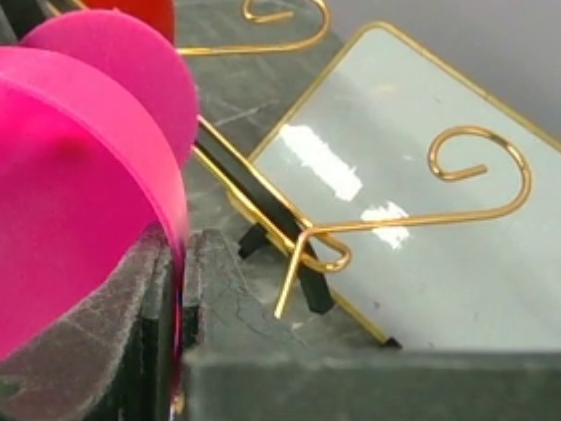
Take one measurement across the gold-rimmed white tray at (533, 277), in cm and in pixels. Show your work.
Physical span ≈ 21.2 cm
Edges: (368, 330), (519, 115)
Span in pixels = √((519 − 368)² + (330 − 115)²) = 263 px
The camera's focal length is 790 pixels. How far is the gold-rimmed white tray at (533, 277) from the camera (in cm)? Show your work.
Distance from the camera = focal length × physical span ÷ span in pixels = 790 × 21.2 ÷ 263 = 63.7 cm
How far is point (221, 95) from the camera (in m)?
0.821
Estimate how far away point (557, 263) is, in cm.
59.9
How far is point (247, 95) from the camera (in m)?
0.824
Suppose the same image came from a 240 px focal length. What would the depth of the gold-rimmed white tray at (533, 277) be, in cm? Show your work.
Distance from the camera = focal length × physical span ÷ span in pixels = 240 × 21.2 ÷ 263 = 19.3 cm
